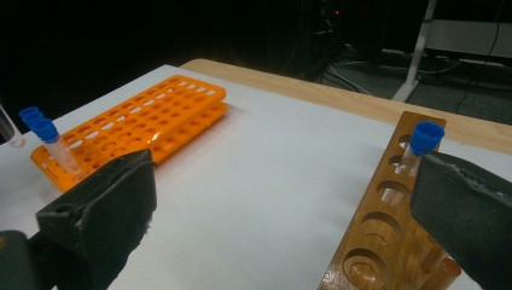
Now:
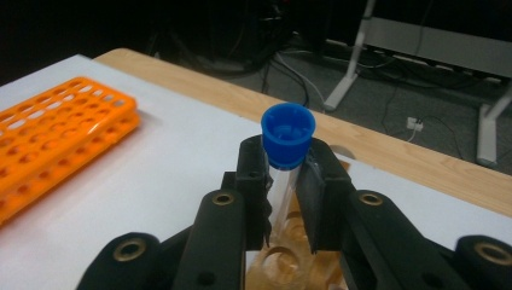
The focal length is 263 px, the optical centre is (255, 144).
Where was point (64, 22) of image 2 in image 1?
[144, 47]
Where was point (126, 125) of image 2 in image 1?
[216, 111]
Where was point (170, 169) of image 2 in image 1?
[258, 147]
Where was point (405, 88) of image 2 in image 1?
[476, 92]
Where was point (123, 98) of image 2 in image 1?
[215, 88]
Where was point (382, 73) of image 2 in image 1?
[447, 78]
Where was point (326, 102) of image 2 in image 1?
hidden
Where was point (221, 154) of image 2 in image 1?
[303, 134]
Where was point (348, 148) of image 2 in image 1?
hidden
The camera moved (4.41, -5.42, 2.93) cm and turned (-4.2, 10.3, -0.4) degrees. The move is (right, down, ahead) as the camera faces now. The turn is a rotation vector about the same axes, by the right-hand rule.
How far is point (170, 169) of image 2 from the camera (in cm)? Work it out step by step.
Same point in image 1: (258, 147)
Lens distortion: small
Corrected for the turn = (258, 147) rotated by (4.2, -10.3, 0.4) degrees = (210, 127)
Shift in y = 127 - 169 = -42 px
Pixels from centre = 127 - 144 = -17 px
Depth = (focal length · move down - pixels from centre · move ahead) / shift = (263 · (-5.42) - (-17) · 2.93) / (-42) = (-1425.46 - (-49.81)) / (-42) = -1375.65 / (-42) = 32.8 cm
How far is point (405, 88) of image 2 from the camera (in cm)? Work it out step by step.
Same point in image 1: (476, 92)
Lens distortion: small
Corrected for the turn = (476, 92) rotated by (4.2, -10.3, 0.4) degrees = (408, 80)
Shift in y = 80 - 88 = -8 px, too small to triangulate
Depth ≈ 162.0 cm
